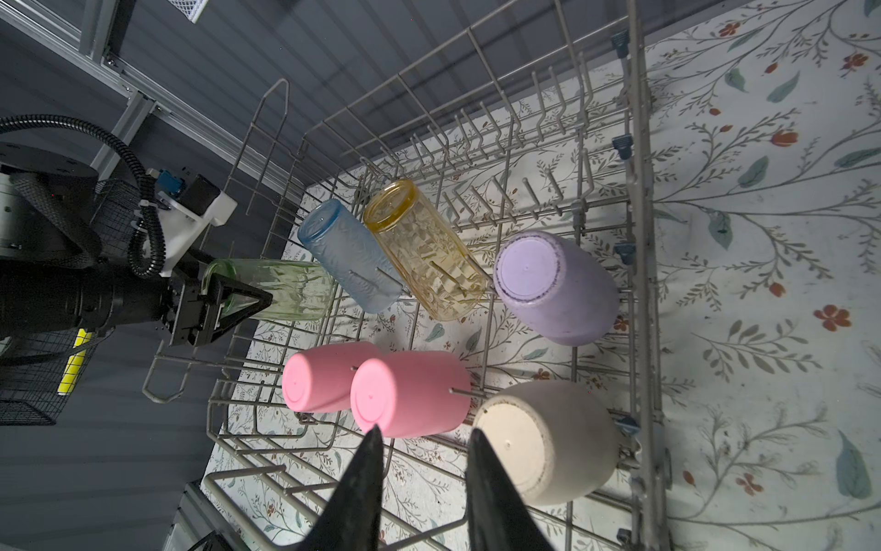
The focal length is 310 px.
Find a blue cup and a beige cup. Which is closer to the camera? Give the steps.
Blue cup: at (337, 239), depth ≈ 36.4 cm
Beige cup: at (546, 423), depth ≈ 17.4 cm
Compare the depths: 17.4 < 36.4
Answer: beige cup
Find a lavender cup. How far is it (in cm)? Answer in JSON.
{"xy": [555, 285], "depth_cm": 19.9}
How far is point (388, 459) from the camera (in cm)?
7.9
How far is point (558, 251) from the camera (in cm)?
20.1
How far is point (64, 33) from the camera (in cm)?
57.0
